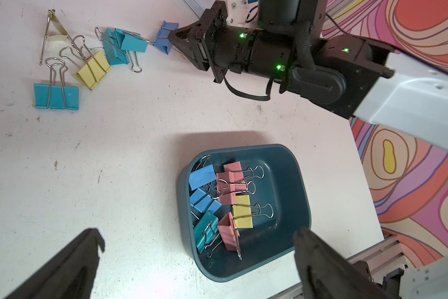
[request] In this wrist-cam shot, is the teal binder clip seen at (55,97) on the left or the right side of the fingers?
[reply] Left, no doubt.
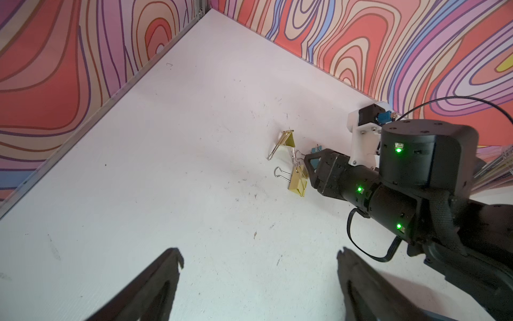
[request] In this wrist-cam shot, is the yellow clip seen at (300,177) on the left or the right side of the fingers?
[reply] Right, no doubt.
